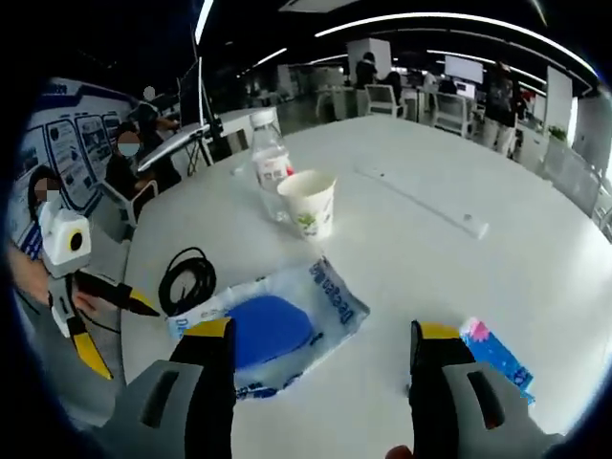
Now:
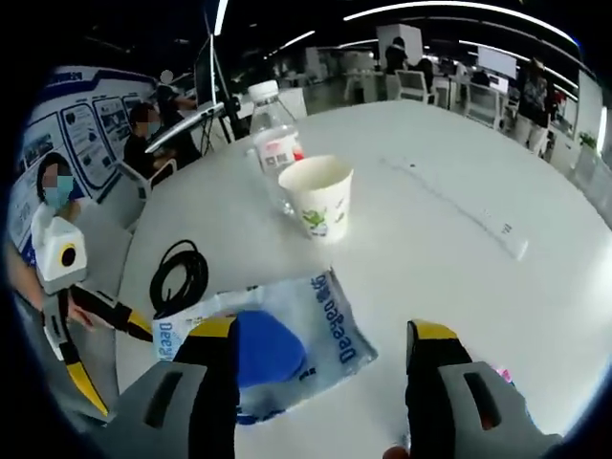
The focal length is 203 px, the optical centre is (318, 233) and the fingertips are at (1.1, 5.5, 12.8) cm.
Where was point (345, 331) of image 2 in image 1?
[342, 298]
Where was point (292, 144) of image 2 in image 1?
[285, 162]
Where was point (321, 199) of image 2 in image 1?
[313, 203]
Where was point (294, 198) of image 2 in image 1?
[290, 203]
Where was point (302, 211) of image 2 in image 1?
[297, 214]
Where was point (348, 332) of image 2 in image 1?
[344, 298]
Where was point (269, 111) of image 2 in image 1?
[266, 135]
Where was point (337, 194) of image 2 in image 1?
[324, 199]
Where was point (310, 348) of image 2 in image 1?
[314, 319]
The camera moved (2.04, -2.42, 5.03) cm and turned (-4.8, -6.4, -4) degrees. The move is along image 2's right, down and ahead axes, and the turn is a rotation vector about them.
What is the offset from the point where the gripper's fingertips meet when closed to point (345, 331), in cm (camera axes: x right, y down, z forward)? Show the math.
Match in image 1: (342, 298)
Lens distortion: too large to triangulate
Depth ~ 13.9 cm
Right of the camera ~ 2.0 cm
Down from the camera ~ 7.4 cm
From the fingertips = (right, down, depth) - fingertips = (2.0, 7.4, 13.9) - (1.1, 5.5, 12.8) = (0.9, 1.9, 1.1) cm
Between the fingers? no
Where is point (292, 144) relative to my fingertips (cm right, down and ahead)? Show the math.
Match in image 1: (285, 162)
Lens distortion: small
With the camera's turn undone = (285, 162) rotated by (4.8, 6.4, 4) degrees = (313, 142)
Parallax in x = 313 - 292 = 21 px
Pixels from centre = 313 - 318 = -5 px
Depth = (focal length * move right - pixels from centre * move ahead) / parallax = (203 * 2.04 - (-5) * 5.03) / 21 = (414.12 - (-25.15)) / 21 = 439.27 / 21 = 20.9 cm
Right of the camera ~ -3.0 cm
Down from the camera ~ -9.9 cm
From the fingertips = (right, down, depth) - fingertips = (-3.0, -9.9, 20.9) - (1.1, 5.5, 12.8) = (-4.1, -15.4, 8.1) cm
Between the fingers? no
